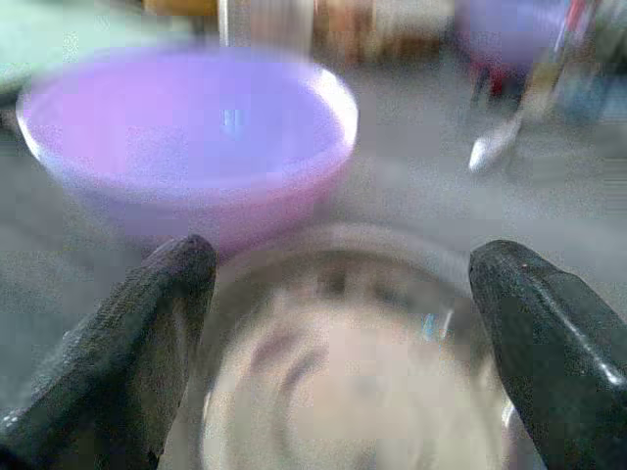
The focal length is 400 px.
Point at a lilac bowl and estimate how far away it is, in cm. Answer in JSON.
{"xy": [272, 117], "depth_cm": 22.3}
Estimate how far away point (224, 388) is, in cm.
13.4
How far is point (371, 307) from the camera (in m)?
0.159
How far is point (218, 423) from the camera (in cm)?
12.6
